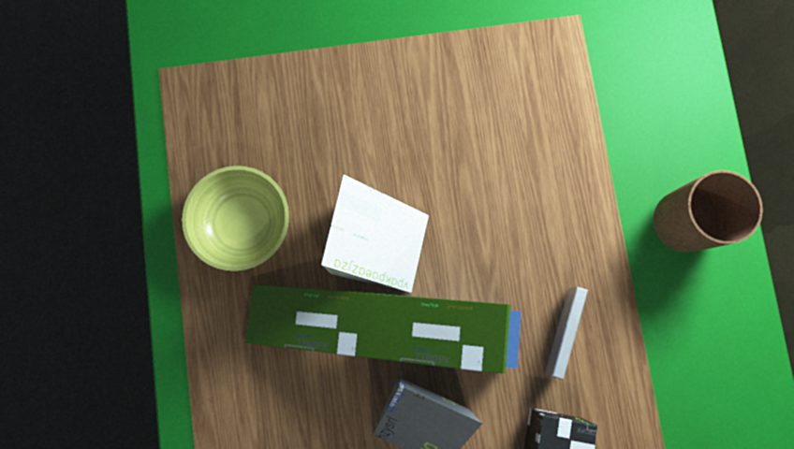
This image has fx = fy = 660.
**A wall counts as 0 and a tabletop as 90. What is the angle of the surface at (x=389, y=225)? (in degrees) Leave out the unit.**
38

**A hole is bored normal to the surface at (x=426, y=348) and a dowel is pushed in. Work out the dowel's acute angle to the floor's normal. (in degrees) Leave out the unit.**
22

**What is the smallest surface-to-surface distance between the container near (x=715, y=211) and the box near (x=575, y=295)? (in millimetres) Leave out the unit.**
83

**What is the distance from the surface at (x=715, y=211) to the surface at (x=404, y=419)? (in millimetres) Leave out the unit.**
313

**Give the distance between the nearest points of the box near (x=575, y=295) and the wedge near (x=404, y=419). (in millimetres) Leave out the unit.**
68

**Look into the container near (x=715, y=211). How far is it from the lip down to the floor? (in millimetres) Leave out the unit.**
65

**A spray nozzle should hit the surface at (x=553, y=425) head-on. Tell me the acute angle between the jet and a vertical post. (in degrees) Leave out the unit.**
0

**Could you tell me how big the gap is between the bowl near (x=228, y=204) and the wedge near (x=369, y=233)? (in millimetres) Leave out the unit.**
40

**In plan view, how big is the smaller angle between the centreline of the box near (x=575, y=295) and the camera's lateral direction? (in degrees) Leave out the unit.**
72

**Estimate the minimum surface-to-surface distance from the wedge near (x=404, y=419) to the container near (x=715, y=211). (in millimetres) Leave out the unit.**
215

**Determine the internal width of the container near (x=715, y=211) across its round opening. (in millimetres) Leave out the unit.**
53

